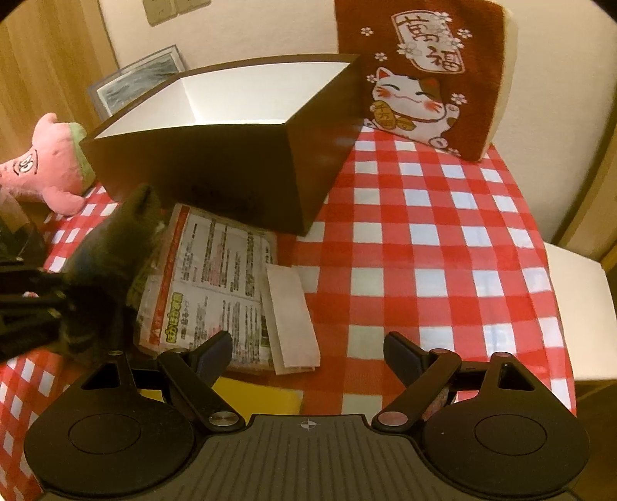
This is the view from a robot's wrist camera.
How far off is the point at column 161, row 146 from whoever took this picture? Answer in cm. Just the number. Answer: 24.1
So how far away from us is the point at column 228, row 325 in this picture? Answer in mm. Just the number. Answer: 199
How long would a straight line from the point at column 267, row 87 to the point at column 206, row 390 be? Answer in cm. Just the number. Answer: 45.9
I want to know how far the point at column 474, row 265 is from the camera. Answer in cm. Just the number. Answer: 23.2
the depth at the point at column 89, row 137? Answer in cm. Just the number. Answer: 30.1
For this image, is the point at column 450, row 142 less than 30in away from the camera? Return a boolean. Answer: true
